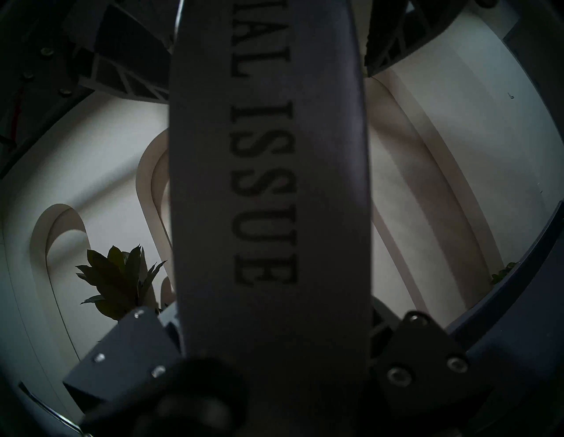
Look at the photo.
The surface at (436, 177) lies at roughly 1526mm from the camera.
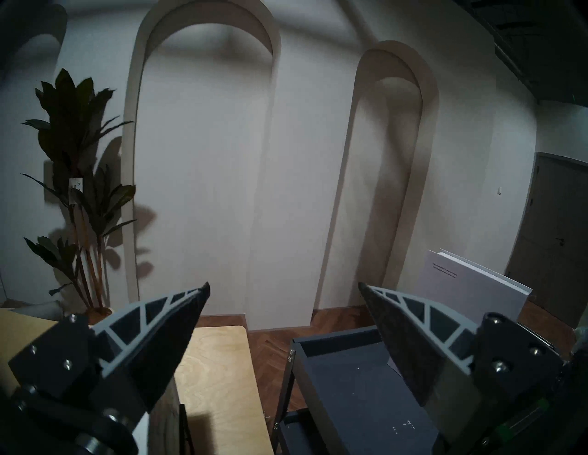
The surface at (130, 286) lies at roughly 1323mm from the camera.
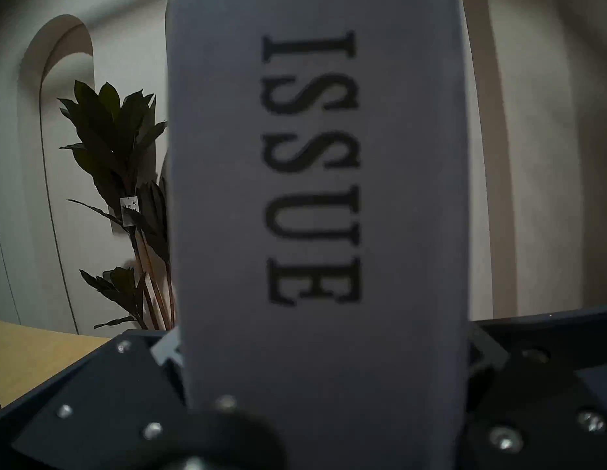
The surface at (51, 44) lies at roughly 1776mm from the camera.
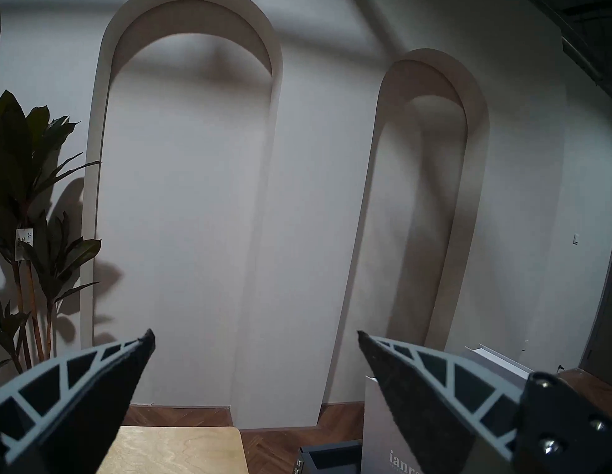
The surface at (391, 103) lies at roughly 1789mm from the camera.
